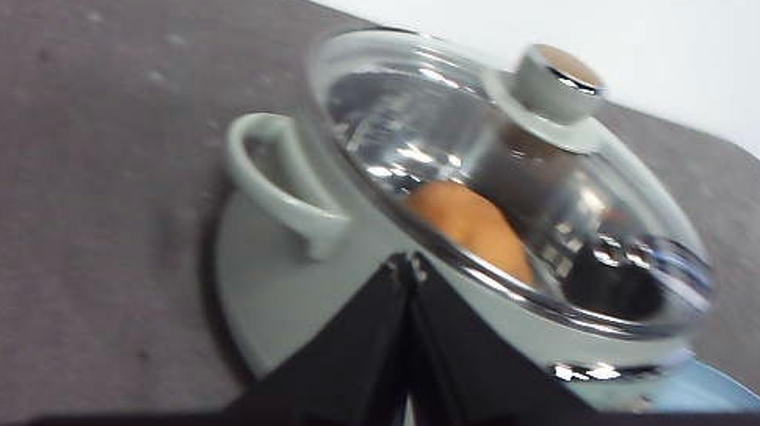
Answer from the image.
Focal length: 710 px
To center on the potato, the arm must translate right.
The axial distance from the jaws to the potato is 20.9 cm.
